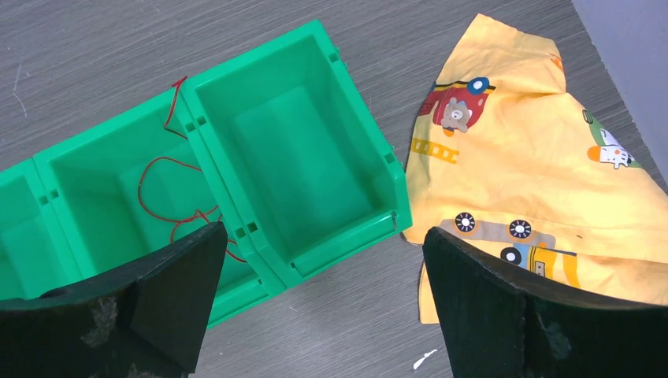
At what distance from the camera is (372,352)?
0.313 metres

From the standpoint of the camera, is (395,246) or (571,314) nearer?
(571,314)

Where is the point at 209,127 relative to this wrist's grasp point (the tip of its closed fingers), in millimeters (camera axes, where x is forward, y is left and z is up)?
(103, 86, 67)

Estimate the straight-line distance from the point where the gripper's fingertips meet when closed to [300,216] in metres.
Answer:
0.176

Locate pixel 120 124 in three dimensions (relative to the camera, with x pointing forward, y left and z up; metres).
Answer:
(0.255, 0.158, 0.052)

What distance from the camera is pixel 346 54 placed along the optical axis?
1.118 feet

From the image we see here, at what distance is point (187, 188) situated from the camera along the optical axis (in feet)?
1.069

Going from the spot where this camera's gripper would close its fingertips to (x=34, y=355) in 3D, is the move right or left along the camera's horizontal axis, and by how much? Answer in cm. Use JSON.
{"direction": "left", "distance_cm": 4.6}

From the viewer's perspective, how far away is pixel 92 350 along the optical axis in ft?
0.222

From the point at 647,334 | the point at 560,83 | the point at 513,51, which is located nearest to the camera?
the point at 647,334

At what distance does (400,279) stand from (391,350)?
2.53 inches

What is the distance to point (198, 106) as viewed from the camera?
0.254 meters

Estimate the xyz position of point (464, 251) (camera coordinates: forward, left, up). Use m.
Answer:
(0.111, -0.044, -0.019)

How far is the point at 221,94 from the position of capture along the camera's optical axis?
0.281 metres

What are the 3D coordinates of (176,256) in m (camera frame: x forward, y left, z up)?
(0.106, 0.048, -0.020)

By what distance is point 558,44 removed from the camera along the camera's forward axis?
34.2 centimetres

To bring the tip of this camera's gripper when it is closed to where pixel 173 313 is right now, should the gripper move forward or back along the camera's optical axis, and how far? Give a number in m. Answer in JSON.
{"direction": "back", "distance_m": 0.046}

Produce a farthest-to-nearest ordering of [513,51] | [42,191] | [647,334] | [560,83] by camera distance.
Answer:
[513,51], [560,83], [42,191], [647,334]

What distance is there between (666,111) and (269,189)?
0.397m

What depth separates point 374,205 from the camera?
320 mm

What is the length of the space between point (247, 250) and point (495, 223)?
222mm

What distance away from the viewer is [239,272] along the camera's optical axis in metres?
0.317

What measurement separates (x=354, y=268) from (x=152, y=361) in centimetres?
24.2

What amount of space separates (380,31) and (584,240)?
0.885 feet

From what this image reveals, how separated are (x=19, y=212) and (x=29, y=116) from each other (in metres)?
0.102

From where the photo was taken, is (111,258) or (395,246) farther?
(395,246)

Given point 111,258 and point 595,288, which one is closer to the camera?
point 111,258
